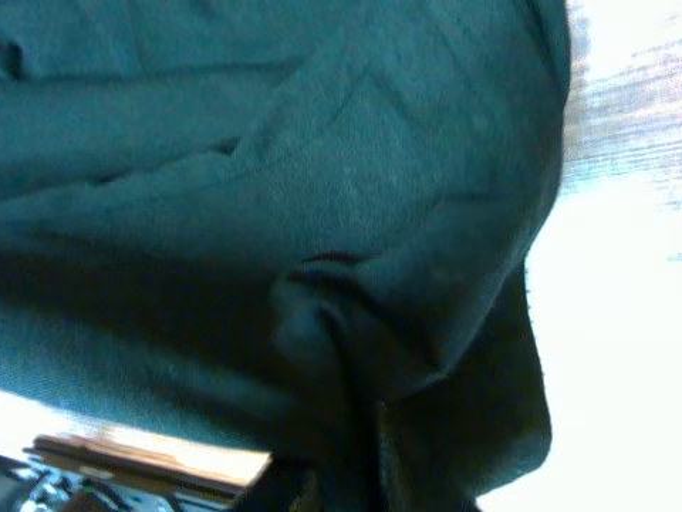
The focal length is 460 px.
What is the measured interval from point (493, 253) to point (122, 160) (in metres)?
0.170

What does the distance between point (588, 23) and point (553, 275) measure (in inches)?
3.70

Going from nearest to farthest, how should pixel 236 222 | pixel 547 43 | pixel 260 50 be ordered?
pixel 547 43 → pixel 260 50 → pixel 236 222

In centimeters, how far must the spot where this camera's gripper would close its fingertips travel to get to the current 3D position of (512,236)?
10.0

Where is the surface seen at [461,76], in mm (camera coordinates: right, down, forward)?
(41, -61, 154)

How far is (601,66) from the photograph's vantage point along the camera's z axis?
0.147 meters

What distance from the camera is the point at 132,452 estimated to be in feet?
1.503

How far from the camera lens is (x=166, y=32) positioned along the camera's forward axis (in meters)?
0.189

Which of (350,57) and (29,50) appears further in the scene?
(29,50)

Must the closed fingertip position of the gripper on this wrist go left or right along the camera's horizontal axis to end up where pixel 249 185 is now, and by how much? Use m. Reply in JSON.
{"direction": "left", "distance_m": 0.041}

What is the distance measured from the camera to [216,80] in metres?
0.188

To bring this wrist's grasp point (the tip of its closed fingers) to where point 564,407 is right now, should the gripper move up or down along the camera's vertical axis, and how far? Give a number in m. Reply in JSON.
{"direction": "down", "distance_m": 0.038}

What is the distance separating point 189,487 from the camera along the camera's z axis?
42.2 cm

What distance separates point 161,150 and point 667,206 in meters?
0.203

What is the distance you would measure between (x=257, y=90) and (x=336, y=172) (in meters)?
0.046

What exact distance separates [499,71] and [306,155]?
7.6 cm

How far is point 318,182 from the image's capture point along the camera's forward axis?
0.183m

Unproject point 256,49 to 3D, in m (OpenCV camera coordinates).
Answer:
(-0.033, -0.081, 0.180)

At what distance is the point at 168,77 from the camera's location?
195mm

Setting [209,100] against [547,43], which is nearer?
[547,43]

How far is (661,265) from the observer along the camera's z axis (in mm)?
169

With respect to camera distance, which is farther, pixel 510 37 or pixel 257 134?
pixel 257 134

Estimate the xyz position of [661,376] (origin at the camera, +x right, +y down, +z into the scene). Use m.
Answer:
(0.136, 0.051, 0.189)

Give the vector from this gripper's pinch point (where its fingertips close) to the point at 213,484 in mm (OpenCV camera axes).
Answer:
(-117, 171, 322)

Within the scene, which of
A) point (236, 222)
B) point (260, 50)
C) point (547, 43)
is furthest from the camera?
point (236, 222)

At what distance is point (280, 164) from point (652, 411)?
0.639ft

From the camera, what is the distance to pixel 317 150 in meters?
0.180
